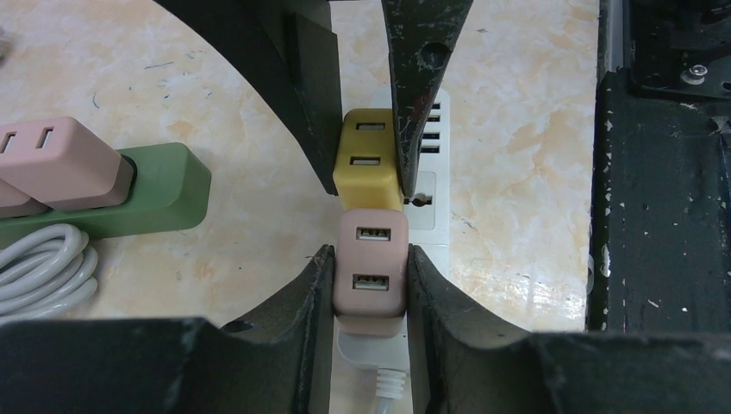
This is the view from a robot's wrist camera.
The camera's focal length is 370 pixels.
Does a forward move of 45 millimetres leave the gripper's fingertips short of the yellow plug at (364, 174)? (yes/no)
no
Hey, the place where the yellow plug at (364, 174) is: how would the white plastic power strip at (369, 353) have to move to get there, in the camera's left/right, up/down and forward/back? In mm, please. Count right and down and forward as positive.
(-2, -75, -13)
